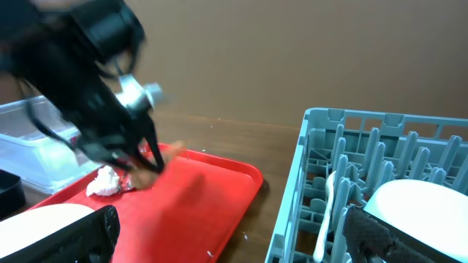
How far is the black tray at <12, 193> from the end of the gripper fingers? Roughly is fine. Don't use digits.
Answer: forty-four centimetres
